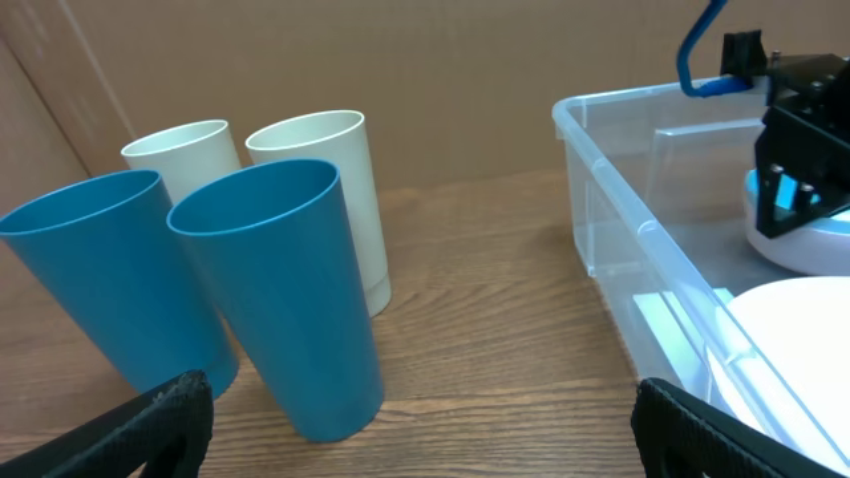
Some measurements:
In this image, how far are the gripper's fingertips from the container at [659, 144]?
Approximately 378 mm
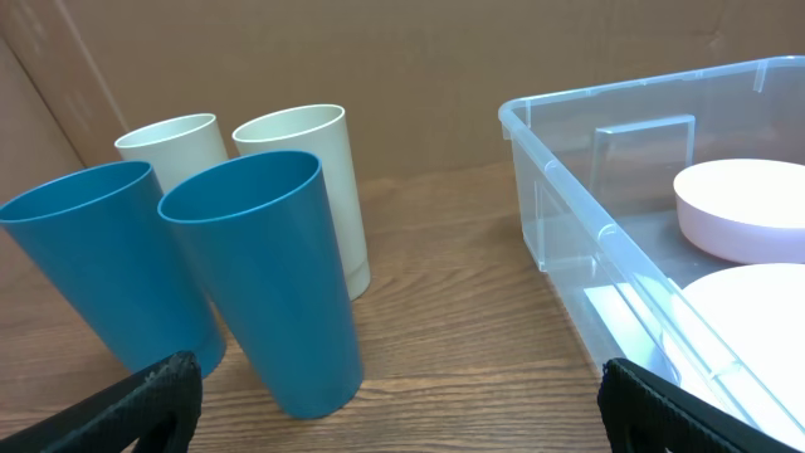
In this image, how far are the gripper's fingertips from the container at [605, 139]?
Approximately 367 mm
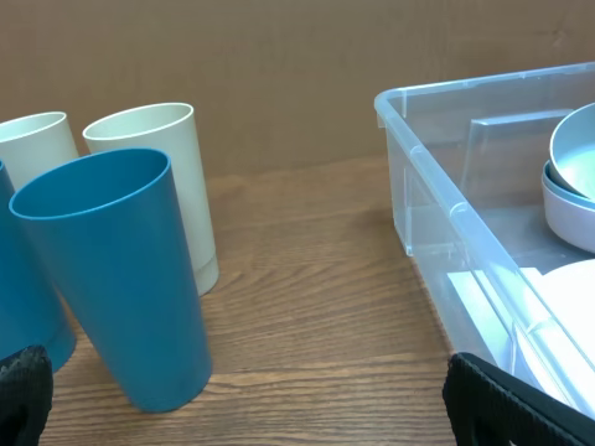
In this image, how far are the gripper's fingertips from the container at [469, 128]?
Approximately 378 mm
